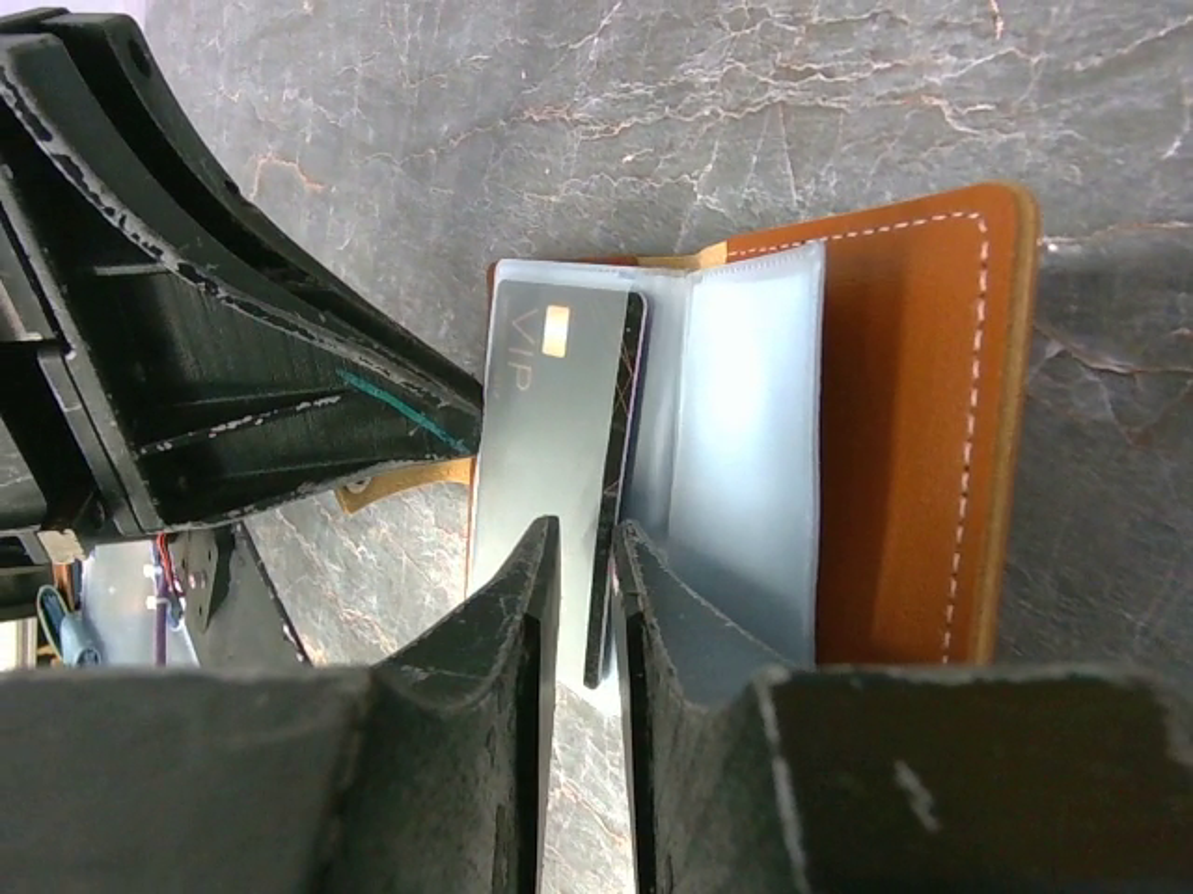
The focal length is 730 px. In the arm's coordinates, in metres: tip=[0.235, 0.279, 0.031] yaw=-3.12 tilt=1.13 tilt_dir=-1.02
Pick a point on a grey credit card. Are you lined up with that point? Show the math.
Grey credit card: pixel (565, 345)
Going straight down, the gripper lands at: (597, 534)
Offset right in the image: about -0.008 m
Offset up in the image: about 0.039 m
Image right, in the arm's axes = (cos(yaw), sin(yaw)) = (cos(-3.12), sin(-3.12)) = (-1.000, -0.022)
Image up, in the arm's axes = (-sin(yaw), cos(yaw)) = (0.022, -1.000)
Move = offset right * image right + offset up * image up = -0.008 * (-1.000, -0.022) + 0.039 * (0.022, -1.000) = (0.009, -0.039) m
Target = tip + move = (0.235, 0.279) + (0.009, -0.039) = (0.244, 0.240) m
Length of the move = sqrt(0.009^2 + (-0.039)^2) = 0.040 m
Lined up (within 0.02 m)? 0.040 >= 0.02, so no
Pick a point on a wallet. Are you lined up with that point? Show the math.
Wallet: pixel (929, 278)
Going straight down, the gripper lands at: (597, 534)
Offset right in the image: about 0.072 m
Offset up in the image: about 0.037 m
Image right, in the arm's axes = (cos(yaw), sin(yaw)) = (cos(-3.12), sin(-3.12)) = (-1.000, -0.022)
Image up, in the arm's axes = (-sin(yaw), cos(yaw)) = (0.022, -1.000)
Move = offset right * image right + offset up * image up = 0.072 * (-1.000, -0.022) + 0.037 * (0.022, -1.000) = (-0.071, -0.039) m
Target = tip + move = (0.235, 0.279) + (-0.071, -0.039) = (0.164, 0.240) m
Length of the move = sqrt((-0.071)^2 + (-0.039)^2) = 0.081 m
Lined up (within 0.02 m)? 0.081 >= 0.02, so no
